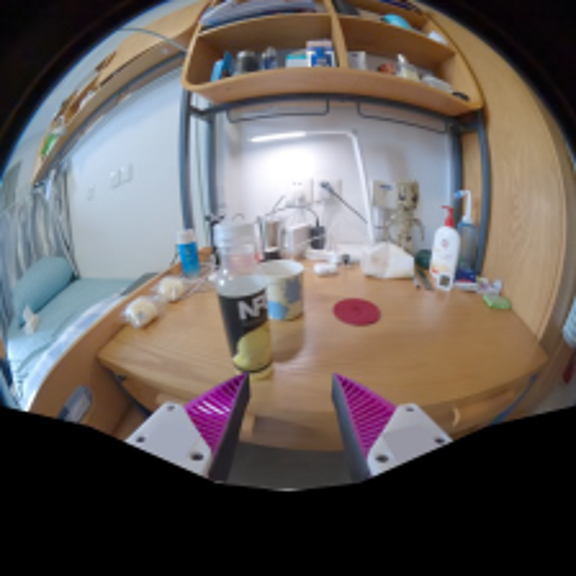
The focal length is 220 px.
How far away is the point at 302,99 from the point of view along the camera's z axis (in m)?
0.431

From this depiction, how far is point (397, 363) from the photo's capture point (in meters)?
0.271

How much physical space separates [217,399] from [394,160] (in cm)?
76.8

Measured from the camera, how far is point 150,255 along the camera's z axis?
899mm

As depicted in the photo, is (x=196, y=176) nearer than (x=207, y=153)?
No

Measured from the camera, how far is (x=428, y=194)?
60.3cm

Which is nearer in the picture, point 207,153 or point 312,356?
point 312,356

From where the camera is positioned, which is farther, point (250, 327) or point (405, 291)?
point (405, 291)

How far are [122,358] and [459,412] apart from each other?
51.4cm

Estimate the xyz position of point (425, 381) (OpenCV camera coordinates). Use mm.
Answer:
(177, 124, 233)

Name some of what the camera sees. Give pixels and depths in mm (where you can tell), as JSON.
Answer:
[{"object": "clear plastic bottle", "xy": [237, 253]}, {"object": "dark labelled can", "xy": [250, 325], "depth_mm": 239}]

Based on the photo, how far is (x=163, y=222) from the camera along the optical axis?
0.819 meters

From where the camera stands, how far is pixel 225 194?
72.5 cm

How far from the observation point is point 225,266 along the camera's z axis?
9.22 inches

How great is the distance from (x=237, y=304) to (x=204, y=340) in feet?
0.504

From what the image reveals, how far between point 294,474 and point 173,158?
4.318 feet

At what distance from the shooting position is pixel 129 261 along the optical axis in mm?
935

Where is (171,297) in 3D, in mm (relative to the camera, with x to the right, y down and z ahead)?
(-255, 22, 436)
